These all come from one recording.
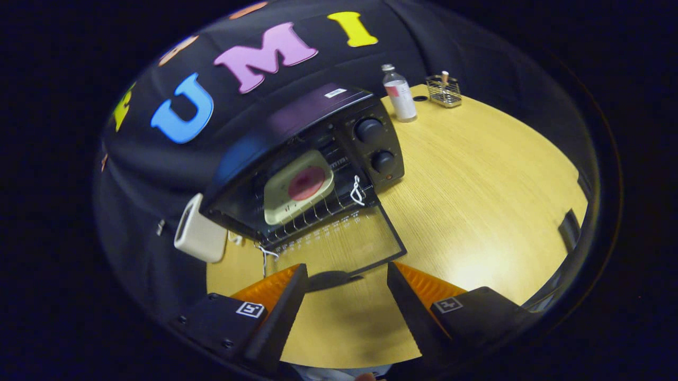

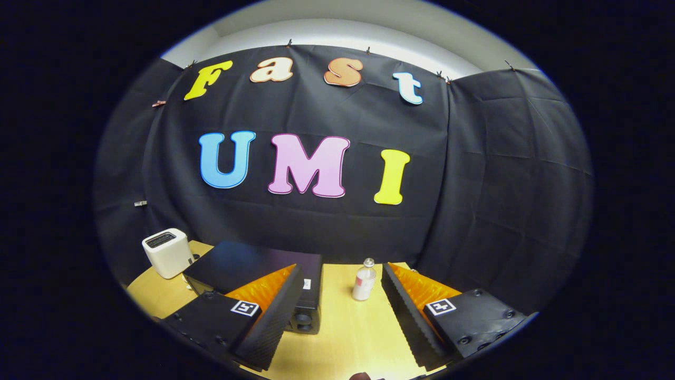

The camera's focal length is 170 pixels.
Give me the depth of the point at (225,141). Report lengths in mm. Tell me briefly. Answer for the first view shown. Its depth is about 604mm.
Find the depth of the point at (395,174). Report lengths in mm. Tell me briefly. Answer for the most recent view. 888mm from the camera.
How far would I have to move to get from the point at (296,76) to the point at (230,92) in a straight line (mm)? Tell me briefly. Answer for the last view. That's roughly 393mm.
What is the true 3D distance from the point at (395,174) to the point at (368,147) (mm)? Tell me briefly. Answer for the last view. Best guess: 220mm.
